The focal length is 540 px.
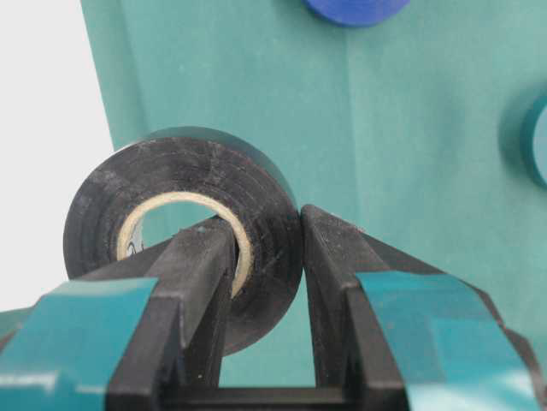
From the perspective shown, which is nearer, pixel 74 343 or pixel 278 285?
pixel 74 343

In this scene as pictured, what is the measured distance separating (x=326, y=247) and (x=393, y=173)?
23.5 cm

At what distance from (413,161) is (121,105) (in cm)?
18.1

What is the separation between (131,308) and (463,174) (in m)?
0.294

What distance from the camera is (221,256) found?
0.124 m

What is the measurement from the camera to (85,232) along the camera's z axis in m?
0.143

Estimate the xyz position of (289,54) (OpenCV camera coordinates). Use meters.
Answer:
(0.014, -0.087, 0.323)

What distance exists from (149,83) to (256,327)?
0.214 meters

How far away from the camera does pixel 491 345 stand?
0.226 ft

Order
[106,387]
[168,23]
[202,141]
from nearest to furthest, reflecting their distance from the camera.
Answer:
[106,387] → [202,141] → [168,23]

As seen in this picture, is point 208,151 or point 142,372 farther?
point 208,151

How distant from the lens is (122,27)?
0.321 metres

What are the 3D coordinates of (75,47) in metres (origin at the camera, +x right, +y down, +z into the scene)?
(-0.112, -0.091, 0.322)

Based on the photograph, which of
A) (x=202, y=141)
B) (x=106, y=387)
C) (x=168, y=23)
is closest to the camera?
(x=106, y=387)

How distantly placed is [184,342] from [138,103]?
10.36 inches

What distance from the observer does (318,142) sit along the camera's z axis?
0.332m

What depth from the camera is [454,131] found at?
329 millimetres

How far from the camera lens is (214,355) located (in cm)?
12.5

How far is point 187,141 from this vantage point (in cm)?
13.7

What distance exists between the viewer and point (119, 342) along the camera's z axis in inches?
2.78

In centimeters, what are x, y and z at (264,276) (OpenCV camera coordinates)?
(0.0, 2.1, 14.8)

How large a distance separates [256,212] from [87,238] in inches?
1.78

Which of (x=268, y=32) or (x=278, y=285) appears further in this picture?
(x=268, y=32)
